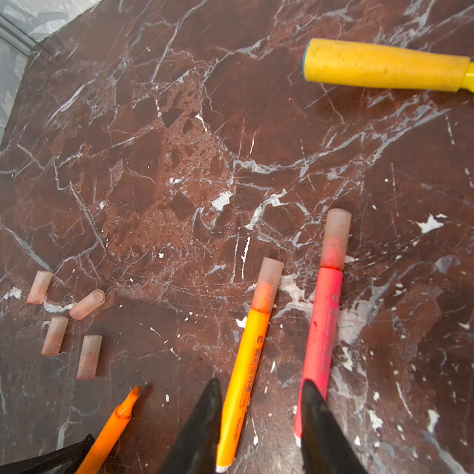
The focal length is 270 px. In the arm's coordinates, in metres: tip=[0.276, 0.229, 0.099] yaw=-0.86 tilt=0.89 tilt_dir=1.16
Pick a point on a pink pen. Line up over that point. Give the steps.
Pink pen: at (320, 343)
Where the gripper would land: (315, 365)
Offset right in the image: about 0.005 m
Offset up in the image: about 0.012 m
Image right, in the arm's axes = (cos(yaw), sin(yaw)) = (cos(-0.86), sin(-0.86)) = (0.652, -0.758)
Image up, in the arm's axes = (-sin(yaw), cos(yaw)) = (0.758, 0.652)
Move = offset right * image right + offset up * image up = 0.005 * (0.652, -0.758) + 0.012 * (0.758, 0.652) = (0.012, 0.004) m
Goal = tip + move = (0.276, 0.229) + (0.012, 0.004) = (0.288, 0.233) m
Distance to move = sqrt(0.012^2 + 0.004^2) = 0.013 m
Lined up before the move (within 0.02 m)? 0.013 < 0.02, so yes
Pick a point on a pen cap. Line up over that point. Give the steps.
Pen cap: at (339, 218)
Where the gripper would land: (315, 365)
Offset right in the image: about 0.023 m
Offset up in the image: about 0.085 m
Image right, in the arm's axes = (cos(yaw), sin(yaw)) = (cos(-0.86), sin(-0.86)) = (0.652, -0.758)
Image up, in the arm's axes = (-sin(yaw), cos(yaw)) = (0.758, 0.652)
Move = offset right * image right + offset up * image up = 0.023 * (0.652, -0.758) + 0.085 * (0.758, 0.652) = (0.079, 0.038) m
Goal = tip + move = (0.276, 0.229) + (0.079, 0.038) = (0.355, 0.267) m
Distance to move = sqrt(0.079^2 + 0.038^2) = 0.088 m
Lined up before the move (within 0.02 m)? 0.088 >= 0.02, so no
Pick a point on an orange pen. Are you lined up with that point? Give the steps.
Orange pen: at (252, 341)
Where the gripper would land: (315, 365)
Offset right in the image: about -0.043 m
Offset up in the image: about 0.013 m
Image right, in the arm's axes = (cos(yaw), sin(yaw)) = (cos(-0.86), sin(-0.86)) = (0.652, -0.758)
Image up, in the arm's axes = (-sin(yaw), cos(yaw)) = (0.758, 0.652)
Move = offset right * image right + offset up * image up = -0.043 * (0.652, -0.758) + 0.013 * (0.758, 0.652) = (-0.018, 0.041) m
Goal = tip + move = (0.276, 0.229) + (-0.018, 0.041) = (0.258, 0.270) m
Distance to move = sqrt((-0.018)^2 + 0.041^2) = 0.045 m
Lined up (within 0.02 m)? 0.045 >= 0.02, so no
